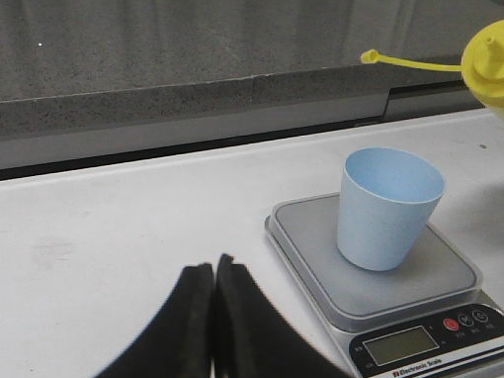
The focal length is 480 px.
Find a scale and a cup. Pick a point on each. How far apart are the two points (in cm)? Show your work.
Scale: at (434, 276), depth ≈ 40.7 cm
Cup: at (388, 207), depth ≈ 35.4 cm
Gap in the image plane ≈ 8.3 cm
Depth gap = 40.7 − 35.4 = 5.3 cm
Distance = √(gap in the image plane² + depth gap²) = √(8.3² + 5.3²) = 9.8 cm
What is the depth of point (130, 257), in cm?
46.1
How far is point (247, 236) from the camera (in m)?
0.49
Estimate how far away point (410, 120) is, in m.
0.71
